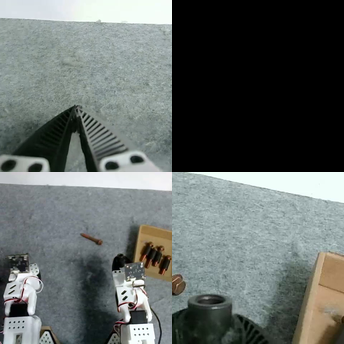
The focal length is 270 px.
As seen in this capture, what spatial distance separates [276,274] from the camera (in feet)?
0.960

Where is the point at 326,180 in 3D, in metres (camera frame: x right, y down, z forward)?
(0.103, -0.118, 0.436)

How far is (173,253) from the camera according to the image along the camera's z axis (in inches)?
11.02

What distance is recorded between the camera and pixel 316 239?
1.190 feet

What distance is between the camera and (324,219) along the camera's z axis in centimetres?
40.7

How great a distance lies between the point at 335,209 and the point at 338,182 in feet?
0.141

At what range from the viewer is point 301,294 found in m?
0.279

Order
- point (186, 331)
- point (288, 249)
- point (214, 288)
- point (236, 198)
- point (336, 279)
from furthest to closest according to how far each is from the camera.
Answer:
point (236, 198) → point (288, 249) → point (336, 279) → point (214, 288) → point (186, 331)

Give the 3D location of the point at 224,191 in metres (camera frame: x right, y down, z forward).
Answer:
(-0.050, -0.099, 0.407)

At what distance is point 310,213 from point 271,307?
20.0cm

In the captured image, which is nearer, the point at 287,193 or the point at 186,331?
the point at 186,331

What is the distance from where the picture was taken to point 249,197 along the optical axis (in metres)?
0.409

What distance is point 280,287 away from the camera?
27.9 centimetres

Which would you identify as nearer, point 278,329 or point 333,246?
point 278,329

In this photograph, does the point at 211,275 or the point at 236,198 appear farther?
the point at 236,198

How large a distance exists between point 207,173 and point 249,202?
0.301 ft

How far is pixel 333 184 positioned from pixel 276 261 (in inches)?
7.82

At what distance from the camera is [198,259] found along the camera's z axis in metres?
0.282

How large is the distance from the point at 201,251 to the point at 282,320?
11.4cm

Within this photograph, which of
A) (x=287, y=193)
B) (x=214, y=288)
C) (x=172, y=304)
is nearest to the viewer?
(x=172, y=304)

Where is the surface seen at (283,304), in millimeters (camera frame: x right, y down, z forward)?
(24, 44, 263)

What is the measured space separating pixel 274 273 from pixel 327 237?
114mm

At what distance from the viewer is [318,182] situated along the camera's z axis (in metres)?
0.438
